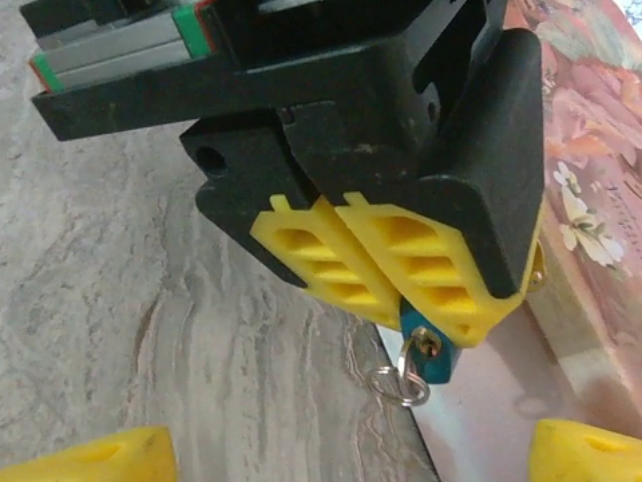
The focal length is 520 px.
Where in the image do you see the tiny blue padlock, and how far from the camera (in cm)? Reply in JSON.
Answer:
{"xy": [434, 356], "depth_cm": 12.5}

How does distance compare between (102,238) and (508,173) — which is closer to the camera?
(508,173)

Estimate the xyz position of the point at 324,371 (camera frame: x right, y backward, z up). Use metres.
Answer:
(0.001, -0.187, -0.047)

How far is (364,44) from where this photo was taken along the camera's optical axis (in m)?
0.06

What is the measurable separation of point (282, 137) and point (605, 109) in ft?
0.57

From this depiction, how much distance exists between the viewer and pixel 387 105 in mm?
65

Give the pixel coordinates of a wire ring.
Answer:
(399, 384)

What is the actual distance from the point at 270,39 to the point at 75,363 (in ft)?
0.38

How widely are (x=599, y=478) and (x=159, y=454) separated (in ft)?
0.23

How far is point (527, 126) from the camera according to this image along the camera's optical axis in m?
0.10

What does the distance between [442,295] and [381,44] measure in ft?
0.20

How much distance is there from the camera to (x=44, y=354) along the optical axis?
0.14 meters

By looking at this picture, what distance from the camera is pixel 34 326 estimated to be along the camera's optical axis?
147 millimetres

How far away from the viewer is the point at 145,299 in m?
0.17

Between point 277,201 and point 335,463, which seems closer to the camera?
point 277,201

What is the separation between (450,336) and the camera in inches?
4.67

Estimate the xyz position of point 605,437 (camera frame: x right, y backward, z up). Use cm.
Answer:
(4.5, -7.9, -3.1)

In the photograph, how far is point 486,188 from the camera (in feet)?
0.24
